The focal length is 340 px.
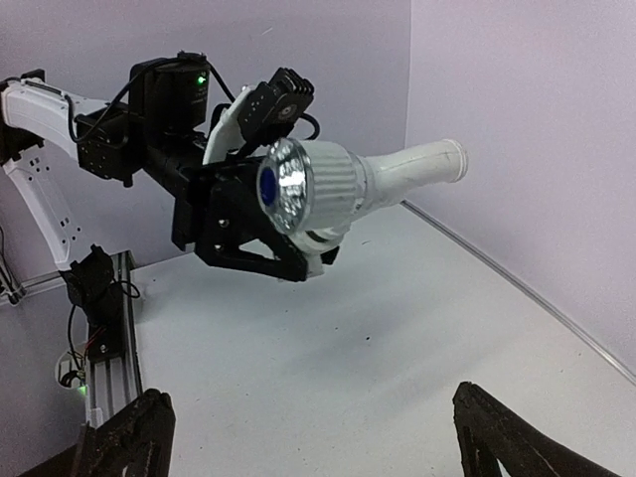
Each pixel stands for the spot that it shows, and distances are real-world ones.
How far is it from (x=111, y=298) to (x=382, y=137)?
2.394 feet

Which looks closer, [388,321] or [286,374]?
[286,374]

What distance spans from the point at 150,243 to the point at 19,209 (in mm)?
315

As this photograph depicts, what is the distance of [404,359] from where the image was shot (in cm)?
49.4

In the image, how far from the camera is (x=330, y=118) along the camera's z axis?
0.763 metres

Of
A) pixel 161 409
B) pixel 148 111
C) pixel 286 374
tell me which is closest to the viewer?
pixel 161 409

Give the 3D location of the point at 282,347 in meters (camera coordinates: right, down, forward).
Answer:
(-0.045, 0.172, 0.526)

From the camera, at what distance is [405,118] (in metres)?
0.860

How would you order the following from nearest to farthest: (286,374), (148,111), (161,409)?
(161,409)
(148,111)
(286,374)

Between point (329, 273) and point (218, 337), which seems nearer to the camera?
point (218, 337)

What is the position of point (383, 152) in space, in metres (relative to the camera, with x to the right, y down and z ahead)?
(0.192, -0.231, 0.881)

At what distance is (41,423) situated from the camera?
0.360 metres

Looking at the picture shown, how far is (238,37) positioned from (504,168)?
59.9 centimetres

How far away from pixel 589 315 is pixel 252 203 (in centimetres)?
65.7

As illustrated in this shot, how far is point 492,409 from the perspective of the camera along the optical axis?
0.076 meters

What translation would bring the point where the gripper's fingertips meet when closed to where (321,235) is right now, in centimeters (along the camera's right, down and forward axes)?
(0.4, -5.4, 10.6)

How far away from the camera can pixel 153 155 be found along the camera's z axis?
0.922 feet

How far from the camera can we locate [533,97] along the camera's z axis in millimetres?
510

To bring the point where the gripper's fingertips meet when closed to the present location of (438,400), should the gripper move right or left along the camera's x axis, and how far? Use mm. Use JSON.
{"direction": "right", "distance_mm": 179}

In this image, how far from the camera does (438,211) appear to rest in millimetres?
844

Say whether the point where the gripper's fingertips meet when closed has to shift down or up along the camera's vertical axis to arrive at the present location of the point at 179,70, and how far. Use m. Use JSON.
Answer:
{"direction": "up", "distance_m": 0.187}

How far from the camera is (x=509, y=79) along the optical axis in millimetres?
544

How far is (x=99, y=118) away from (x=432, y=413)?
1.746 ft

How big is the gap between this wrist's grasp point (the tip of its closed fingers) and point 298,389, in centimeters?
40.2

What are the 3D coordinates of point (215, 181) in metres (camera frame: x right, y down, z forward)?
(-0.068, -0.041, 0.234)

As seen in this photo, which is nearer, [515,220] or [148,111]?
[148,111]

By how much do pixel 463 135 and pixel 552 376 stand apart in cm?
53.4
